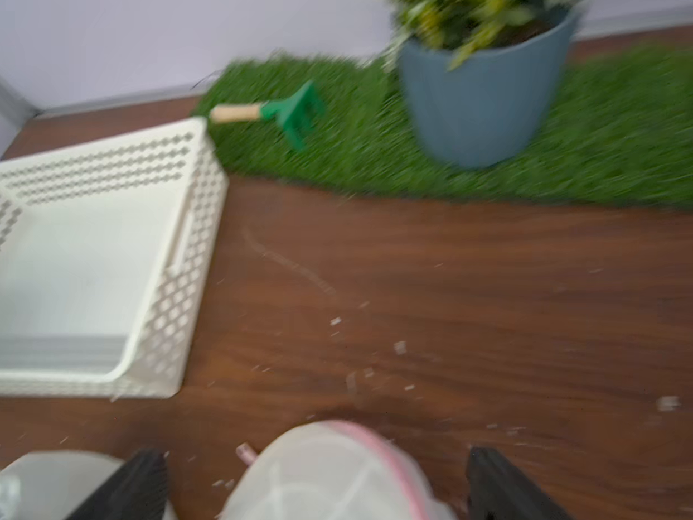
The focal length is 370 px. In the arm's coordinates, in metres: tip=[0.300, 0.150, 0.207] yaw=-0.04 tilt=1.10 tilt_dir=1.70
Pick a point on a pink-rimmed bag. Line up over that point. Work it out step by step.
Pink-rimmed bag: at (332, 513)
Spot straight below the gripper: (380, 511)
Error right in the picture: about -0.027 m
Error up in the picture: about 0.000 m
Picture right, in the arm's axes = (cos(yaw), sin(yaw)) = (cos(-0.04), sin(-0.04)) = (0.999, -0.040)
Picture up, in the arm's axes = (-sin(yaw), cos(yaw)) = (0.040, 0.999)
Move = error right * picture right + error up * picture up = -0.027 * (0.999, -0.040) + 0.000 * (0.040, 0.999) = (-0.027, 0.001) m
Target = tip + move = (0.300, 0.150) + (-0.027, 0.001) = (0.273, 0.151) m
Distance to move = sqrt((-0.027)^2 + 0.001^2) = 0.027 m
Lined up before the move (within 0.02 m)? 0.027 >= 0.02, so no
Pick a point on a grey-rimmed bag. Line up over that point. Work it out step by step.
Grey-rimmed bag: at (59, 477)
Spot straight below the gripper: (380, 511)
Error right in the picture: about -0.181 m
Error up in the picture: about 0.014 m
Picture right, in the arm's axes = (cos(yaw), sin(yaw)) = (cos(-0.04), sin(-0.04)) = (0.999, -0.040)
Picture up, in the arm's axes = (-sin(yaw), cos(yaw)) = (0.040, 0.999)
Move = error right * picture right + error up * picture up = -0.181 * (0.999, -0.040) + 0.014 * (0.040, 0.999) = (-0.180, 0.021) m
Target = tip + move = (0.300, 0.150) + (-0.180, 0.021) = (0.120, 0.171) m
Distance to move = sqrt((-0.180)^2 + 0.021^2) = 0.181 m
Lined up before the move (within 0.02 m)? 0.181 >= 0.02, so no
